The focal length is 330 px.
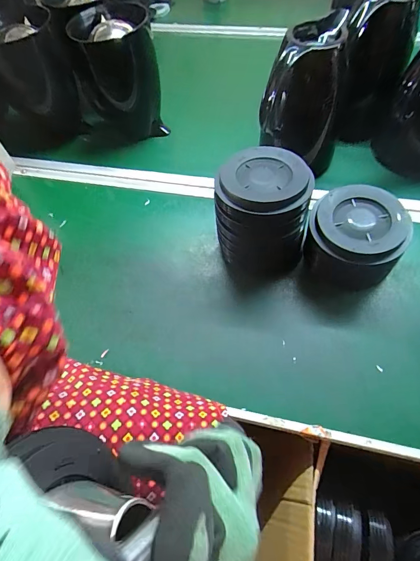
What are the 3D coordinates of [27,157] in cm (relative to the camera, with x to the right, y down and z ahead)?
(-34.9, -23.6, 63.8)

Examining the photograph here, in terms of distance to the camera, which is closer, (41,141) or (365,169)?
(365,169)

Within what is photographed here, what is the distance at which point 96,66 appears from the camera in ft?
1.89

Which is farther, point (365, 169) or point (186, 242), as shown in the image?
point (365, 169)

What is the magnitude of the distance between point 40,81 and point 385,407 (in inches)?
30.61

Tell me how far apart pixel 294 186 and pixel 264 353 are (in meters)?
0.21

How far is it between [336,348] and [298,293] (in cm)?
8.9

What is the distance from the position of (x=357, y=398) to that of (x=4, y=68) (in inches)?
30.83

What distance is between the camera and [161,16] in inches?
36.59

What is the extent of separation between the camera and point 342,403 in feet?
1.28

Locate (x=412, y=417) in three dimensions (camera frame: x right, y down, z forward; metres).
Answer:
(0.230, 0.156, 0.379)

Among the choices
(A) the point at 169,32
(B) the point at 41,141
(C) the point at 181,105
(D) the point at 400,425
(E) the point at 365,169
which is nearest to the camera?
(D) the point at 400,425

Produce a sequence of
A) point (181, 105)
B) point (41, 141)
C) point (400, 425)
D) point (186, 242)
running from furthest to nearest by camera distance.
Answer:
1. point (181, 105)
2. point (41, 141)
3. point (186, 242)
4. point (400, 425)

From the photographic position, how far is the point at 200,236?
1.719 ft

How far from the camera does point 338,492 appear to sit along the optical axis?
53.9cm

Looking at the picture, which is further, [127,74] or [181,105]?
[181,105]

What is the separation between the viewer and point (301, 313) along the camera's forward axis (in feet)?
1.50

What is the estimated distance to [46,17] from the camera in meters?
0.55

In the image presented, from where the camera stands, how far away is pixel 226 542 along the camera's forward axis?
0.554 feet

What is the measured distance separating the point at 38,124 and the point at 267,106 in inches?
20.03

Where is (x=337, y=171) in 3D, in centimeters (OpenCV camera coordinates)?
(22.2, -18.9, 58.0)

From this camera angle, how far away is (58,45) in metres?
0.57

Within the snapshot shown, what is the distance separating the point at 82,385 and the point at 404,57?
0.68 m
